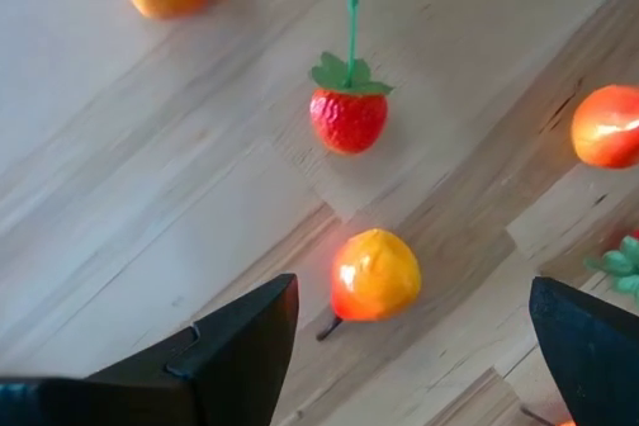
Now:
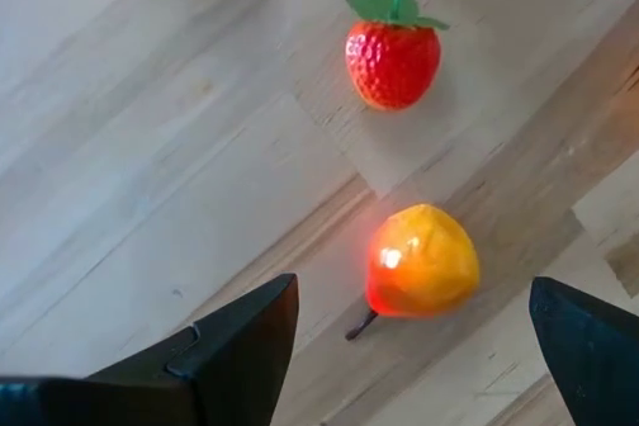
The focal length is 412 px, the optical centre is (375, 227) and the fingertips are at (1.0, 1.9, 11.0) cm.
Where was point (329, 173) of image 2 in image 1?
[301, 202]
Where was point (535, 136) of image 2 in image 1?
[473, 169]
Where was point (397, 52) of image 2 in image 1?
[350, 112]
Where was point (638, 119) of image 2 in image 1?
[559, 154]
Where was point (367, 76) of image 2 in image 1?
[327, 130]
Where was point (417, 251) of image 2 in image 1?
[367, 268]
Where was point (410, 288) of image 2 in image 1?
[362, 298]
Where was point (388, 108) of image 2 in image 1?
[346, 152]
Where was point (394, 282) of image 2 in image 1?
[351, 293]
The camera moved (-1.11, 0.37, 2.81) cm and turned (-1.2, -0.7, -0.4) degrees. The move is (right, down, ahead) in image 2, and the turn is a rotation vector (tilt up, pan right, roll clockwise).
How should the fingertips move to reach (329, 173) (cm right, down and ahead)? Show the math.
In image 1: (301, 202)
Lens distortion: small, but the shift is too small to rely on once the turn is undone
Depth: about 12.4 cm
Right of the camera = (x - centre x) * depth / focal length = (329 - 375) * 12.4 / 412 = -1.4 cm
Down from the camera = (y - centre y) * depth / focal length = (173 - 227) * 12.4 / 412 = -1.6 cm
From the fingertips = (right, down, depth) - fingertips = (-1.4, -1.6, 12.4) - (1.0, 1.9, 11.0) = (-2.4, -3.5, 1.4) cm
Between the fingers? no
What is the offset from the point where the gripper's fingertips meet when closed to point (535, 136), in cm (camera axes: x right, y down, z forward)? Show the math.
In image 1: (473, 169)
Lens distortion: small
Without the rotation = (473, 169) rotated by (1.2, 0.7, 0.4) degrees = (479, 161)
Shift in x = 479 - 535 = -56 px
Pixels from centre = 479 - 375 = 104 px
Depth = (focal length * move right - pixels from centre * move ahead) / shift = (412 * (-1.11) - 104 * 2.81) / (-56) = (-457.32 - 292.24) / (-56) = -749.56 / (-56) = 13.4 cm
Right of the camera = (x - centre x) * depth / focal length = (535 - 375) * 13.4 / 412 = 5.2 cm
Down from the camera = (y - centre y) * depth / focal length = (136 - 227) * 13.4 / 412 = -3.0 cm
From the fingertips = (right, down, depth) - fingertips = (5.2, -3.0, 13.4) - (1.0, 1.9, 11.0) = (4.2, -4.9, 2.4) cm
Between the fingers? no
